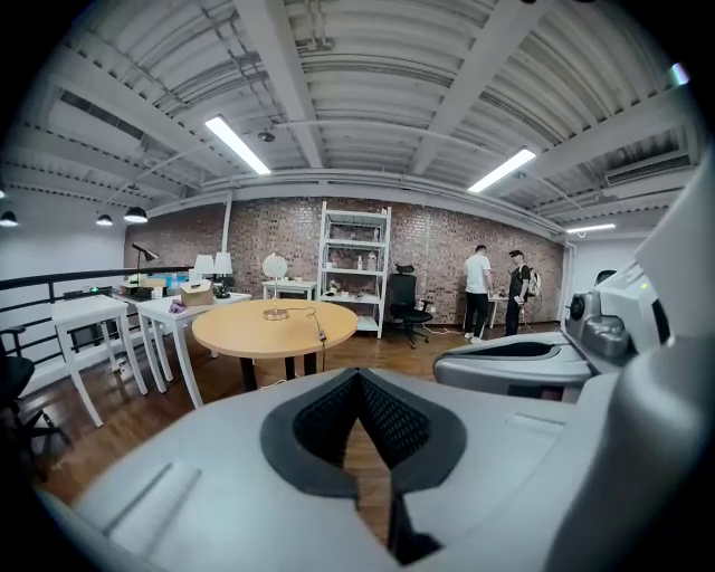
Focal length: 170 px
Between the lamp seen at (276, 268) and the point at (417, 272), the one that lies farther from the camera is the point at (417, 272).
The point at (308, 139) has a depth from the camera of 1.65 metres.
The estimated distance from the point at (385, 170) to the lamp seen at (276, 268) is 3.06 metres.
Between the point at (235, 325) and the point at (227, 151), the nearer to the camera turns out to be the point at (235, 325).
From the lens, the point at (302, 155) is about 2.45 metres away.
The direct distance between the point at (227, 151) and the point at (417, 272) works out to 4.08 metres.
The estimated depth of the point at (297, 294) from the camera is 2.94 metres.
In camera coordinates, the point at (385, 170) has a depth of 2.83 metres.
